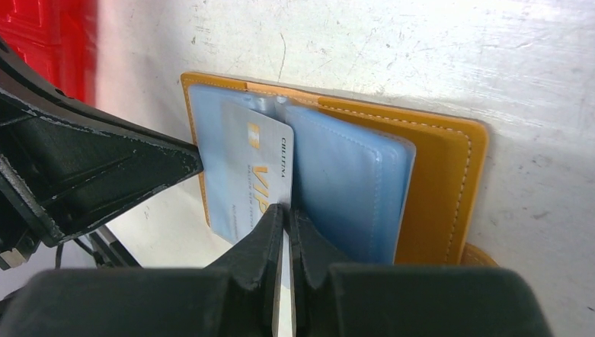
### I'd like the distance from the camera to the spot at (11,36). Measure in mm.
231 mm

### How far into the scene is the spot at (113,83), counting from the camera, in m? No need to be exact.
0.27 m

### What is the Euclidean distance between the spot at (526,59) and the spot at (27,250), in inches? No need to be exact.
8 in

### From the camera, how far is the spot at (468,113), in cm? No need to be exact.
10 cm

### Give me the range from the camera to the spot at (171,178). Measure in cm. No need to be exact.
19 cm

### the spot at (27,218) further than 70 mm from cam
yep

